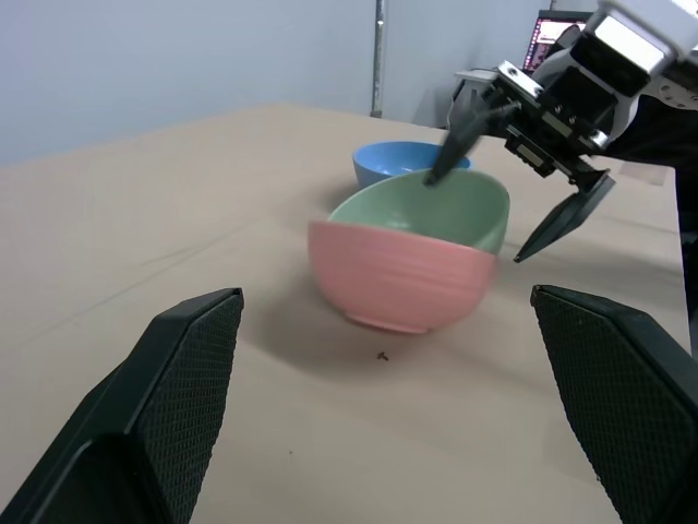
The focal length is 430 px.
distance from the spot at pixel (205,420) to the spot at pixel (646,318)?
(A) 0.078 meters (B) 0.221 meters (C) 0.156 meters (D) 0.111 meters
(A)
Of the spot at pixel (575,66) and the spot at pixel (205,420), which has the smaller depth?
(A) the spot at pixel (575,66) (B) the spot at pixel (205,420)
(B)
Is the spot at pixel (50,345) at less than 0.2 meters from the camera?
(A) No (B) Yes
(A)
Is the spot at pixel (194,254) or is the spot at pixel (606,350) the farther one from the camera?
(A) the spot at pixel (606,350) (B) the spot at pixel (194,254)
(B)
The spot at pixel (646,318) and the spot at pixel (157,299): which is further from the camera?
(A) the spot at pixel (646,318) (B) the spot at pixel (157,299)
(B)
